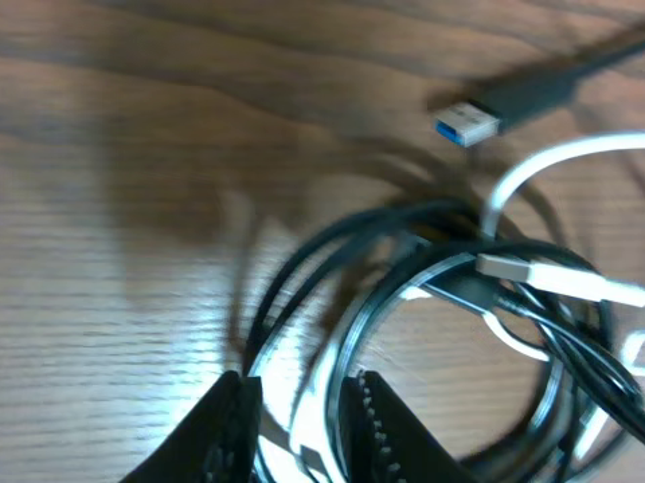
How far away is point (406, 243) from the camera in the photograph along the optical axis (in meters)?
0.134

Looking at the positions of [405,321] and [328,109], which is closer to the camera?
[328,109]

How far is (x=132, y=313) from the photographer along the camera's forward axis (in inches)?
4.86

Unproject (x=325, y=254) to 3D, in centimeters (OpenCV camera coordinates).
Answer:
(0.1, 0.4, 13.2)

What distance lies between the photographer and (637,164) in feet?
0.489

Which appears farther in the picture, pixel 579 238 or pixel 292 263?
pixel 579 238

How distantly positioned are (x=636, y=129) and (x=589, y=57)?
30 mm

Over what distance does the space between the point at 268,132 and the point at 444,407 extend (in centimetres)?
11.2

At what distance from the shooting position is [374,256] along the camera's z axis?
136 mm

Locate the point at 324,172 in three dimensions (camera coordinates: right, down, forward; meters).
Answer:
(0.000, -0.020, 0.127)

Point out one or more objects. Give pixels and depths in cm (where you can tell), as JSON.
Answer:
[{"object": "black plug", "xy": [480, 124], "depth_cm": 12.1}, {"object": "black cable", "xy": [303, 250]}, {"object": "white cable", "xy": [567, 149]}, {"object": "white plug", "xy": [540, 274], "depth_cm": 10.7}]

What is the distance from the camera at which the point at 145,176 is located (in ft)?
0.381

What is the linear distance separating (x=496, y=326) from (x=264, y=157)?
95mm

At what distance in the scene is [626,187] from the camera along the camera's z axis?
0.493 feet

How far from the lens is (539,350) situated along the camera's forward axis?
15.6 centimetres

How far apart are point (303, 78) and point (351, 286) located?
0.063 m

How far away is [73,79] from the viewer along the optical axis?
10.7cm

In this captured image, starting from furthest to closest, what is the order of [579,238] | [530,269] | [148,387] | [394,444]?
[579,238] > [148,387] > [530,269] > [394,444]
